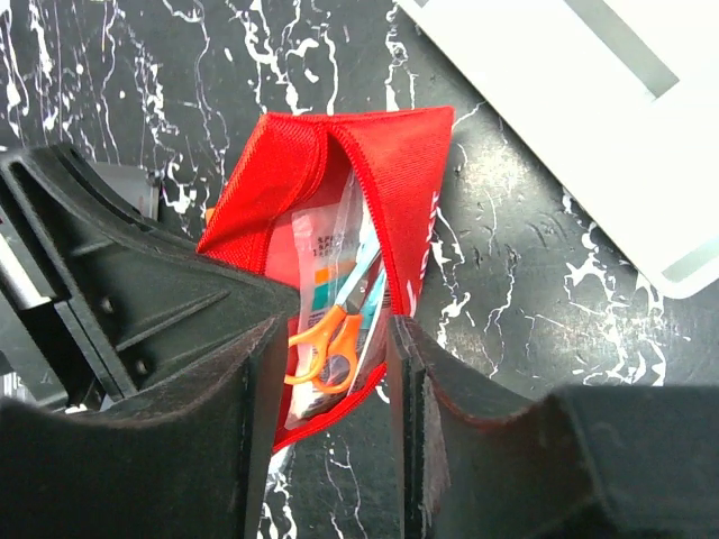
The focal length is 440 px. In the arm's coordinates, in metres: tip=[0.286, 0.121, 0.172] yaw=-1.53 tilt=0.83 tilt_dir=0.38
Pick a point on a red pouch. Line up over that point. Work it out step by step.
Red pouch: at (296, 165)
Where the gripper would land: (424, 274)
Offset right in the picture: about -0.022 m
Offset up in the picture: about 0.055 m
Picture right, in the arm's axes = (cos(yaw), sin(yaw)) = (cos(-1.53), sin(-1.53)) = (0.041, -0.999)
Picture up, in the arm's axes = (-sin(yaw), cos(yaw)) = (0.999, 0.041)
Move = offset right * picture right + offset up * picture up = -0.022 * (0.041, -0.999) + 0.055 * (0.999, 0.041) = (0.054, 0.024) m
Goal = tip + move = (0.286, 0.121) + (0.054, 0.024) = (0.340, 0.145) m
Length of the move = sqrt(0.054^2 + 0.024^2) = 0.059 m
Lined up before the move (within 0.02 m)? 0.059 >= 0.02, so no
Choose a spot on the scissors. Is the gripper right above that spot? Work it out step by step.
Scissors: at (351, 309)
Where the gripper would land: (424, 274)
Offset right in the picture: about -0.017 m
Offset up in the picture: about -0.007 m
Picture right, in the arm's axes = (cos(yaw), sin(yaw)) = (cos(-1.53), sin(-1.53)) = (0.041, -0.999)
Picture up, in the arm's axes = (-sin(yaw), cos(yaw)) = (0.999, 0.041)
Move = offset right * picture right + offset up * picture up = -0.017 * (0.041, -0.999) + (-0.007) * (0.999, 0.041) = (-0.008, 0.017) m
Goal = tip + move = (0.286, 0.121) + (-0.008, 0.017) = (0.278, 0.138) m
Length of the move = sqrt((-0.008)^2 + 0.017^2) = 0.019 m
Lined up (within 0.02 m)? 0.019 < 0.02, so yes
